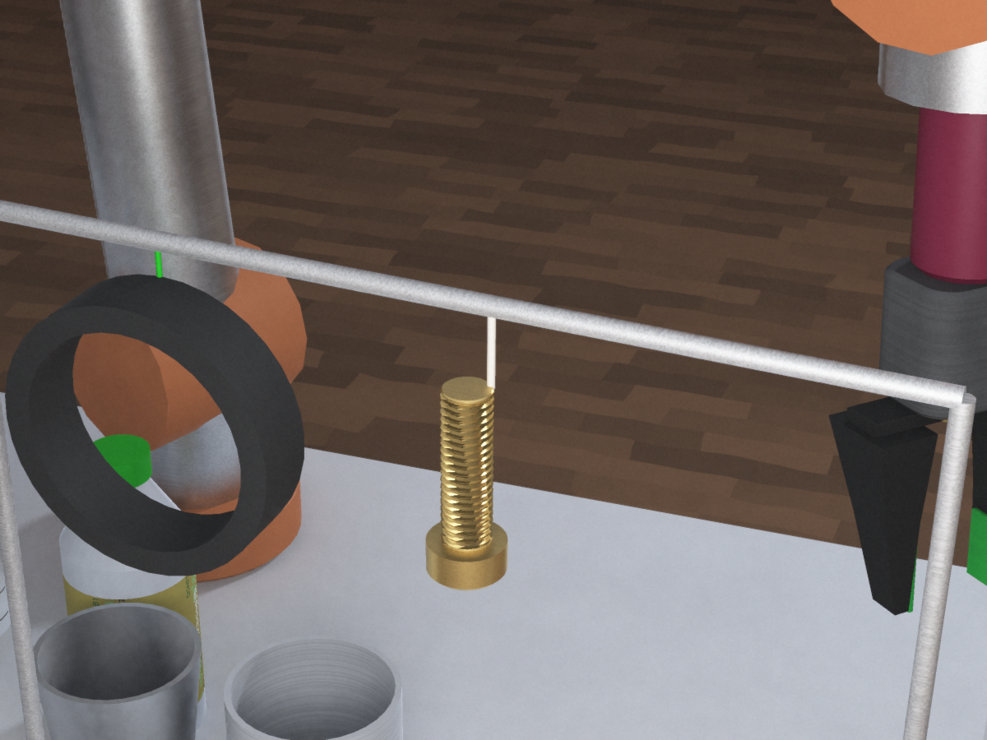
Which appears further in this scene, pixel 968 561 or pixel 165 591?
pixel 165 591

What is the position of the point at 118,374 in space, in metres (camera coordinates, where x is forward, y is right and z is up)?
(1.032, -0.202, -0.002)

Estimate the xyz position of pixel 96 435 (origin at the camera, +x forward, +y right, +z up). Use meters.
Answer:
(1.221, -0.253, -0.042)

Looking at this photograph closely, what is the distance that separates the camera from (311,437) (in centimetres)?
245.5

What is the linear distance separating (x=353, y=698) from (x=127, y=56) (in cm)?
34.1

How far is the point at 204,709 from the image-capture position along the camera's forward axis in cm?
97.2

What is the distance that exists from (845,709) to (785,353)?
51.3 centimetres

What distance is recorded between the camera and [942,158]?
2.227 ft

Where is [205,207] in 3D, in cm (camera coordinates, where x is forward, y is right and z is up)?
(101.3, -15.2, 8.6)

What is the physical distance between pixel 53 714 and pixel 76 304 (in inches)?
12.93

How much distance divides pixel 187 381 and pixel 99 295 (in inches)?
17.38

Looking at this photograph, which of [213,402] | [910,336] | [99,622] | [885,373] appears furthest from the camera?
[213,402]

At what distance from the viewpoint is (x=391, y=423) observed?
2488 mm

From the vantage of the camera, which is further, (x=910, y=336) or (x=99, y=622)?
(x=99, y=622)

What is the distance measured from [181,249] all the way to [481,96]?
302.4 centimetres

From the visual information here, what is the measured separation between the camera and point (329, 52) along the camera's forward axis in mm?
3772

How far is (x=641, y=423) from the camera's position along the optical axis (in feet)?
8.178

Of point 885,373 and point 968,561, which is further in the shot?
point 968,561

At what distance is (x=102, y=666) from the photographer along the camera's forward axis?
901 millimetres

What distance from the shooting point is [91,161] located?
3.300ft

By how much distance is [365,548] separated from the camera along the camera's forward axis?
1.110m

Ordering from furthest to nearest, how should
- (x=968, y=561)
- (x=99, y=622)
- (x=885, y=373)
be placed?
(x=99, y=622)
(x=968, y=561)
(x=885, y=373)

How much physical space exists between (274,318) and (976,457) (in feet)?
1.422
